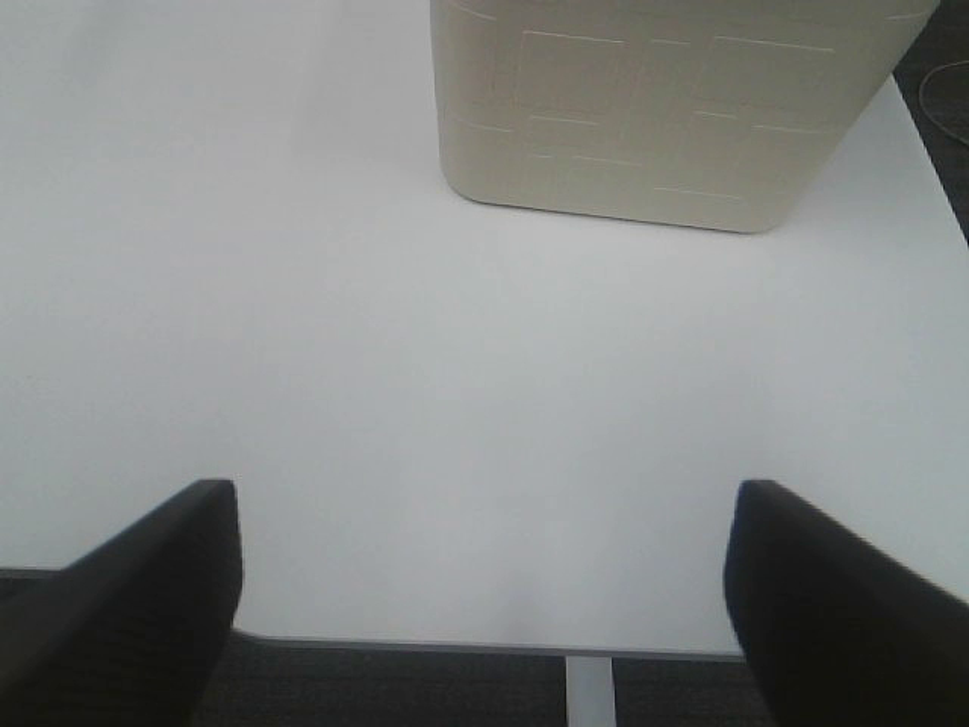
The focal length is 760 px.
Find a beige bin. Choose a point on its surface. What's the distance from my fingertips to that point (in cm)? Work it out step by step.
Where the fingertips would meet: at (486, 534), depth ≈ 12.0 cm
Beige bin: at (666, 106), depth ≈ 38.1 cm
Forward = object depth - fingertip depth = 38.1 - 12.0 = 26.1 cm
Right of the fingertips ≈ 9.1 cm
Down from the fingertips ≈ -14.7 cm
Distance = √(forward² + right² + down²) = √(26.1² + 9.1² + (-14.7)²) = 31.3 cm
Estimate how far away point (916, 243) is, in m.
0.467
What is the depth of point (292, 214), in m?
0.466
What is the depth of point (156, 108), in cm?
52.0
